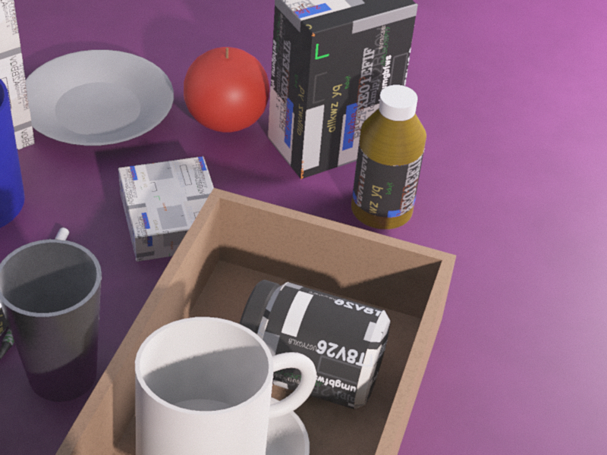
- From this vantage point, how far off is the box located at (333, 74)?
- Approx. 94.7 centimetres
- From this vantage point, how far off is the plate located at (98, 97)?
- Approx. 107.7 centimetres
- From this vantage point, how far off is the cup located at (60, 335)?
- Approx. 76.3 centimetres
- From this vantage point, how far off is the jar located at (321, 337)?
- Approx. 79.2 centimetres
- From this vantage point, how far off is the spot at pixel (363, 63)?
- Approx. 95.6 centimetres
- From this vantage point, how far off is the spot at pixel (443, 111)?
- Approx. 109.9 centimetres
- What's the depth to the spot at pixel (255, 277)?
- Approx. 92.4 centimetres
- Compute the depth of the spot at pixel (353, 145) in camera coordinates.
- Approx. 102.1 centimetres
